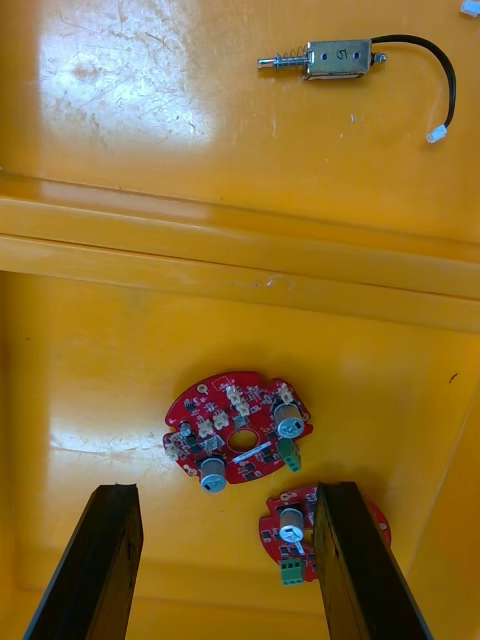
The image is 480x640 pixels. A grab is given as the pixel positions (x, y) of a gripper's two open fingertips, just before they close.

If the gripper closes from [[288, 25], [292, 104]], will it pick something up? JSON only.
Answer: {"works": true}

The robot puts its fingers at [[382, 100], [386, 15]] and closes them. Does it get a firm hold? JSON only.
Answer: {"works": false, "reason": "slips"}

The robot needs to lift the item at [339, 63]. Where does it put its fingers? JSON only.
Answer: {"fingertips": [[309, 104], [312, 22]]}

